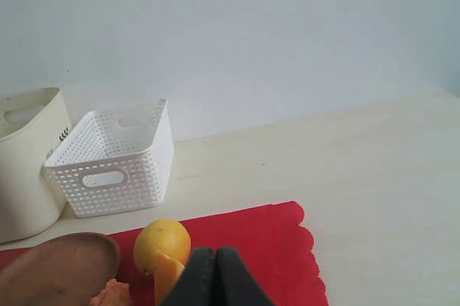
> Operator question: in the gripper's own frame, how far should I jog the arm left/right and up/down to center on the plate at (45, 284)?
17.9 centimeters to the left, then 18.6 centimeters down
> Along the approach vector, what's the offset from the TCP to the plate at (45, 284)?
approximately 24.6 centimeters
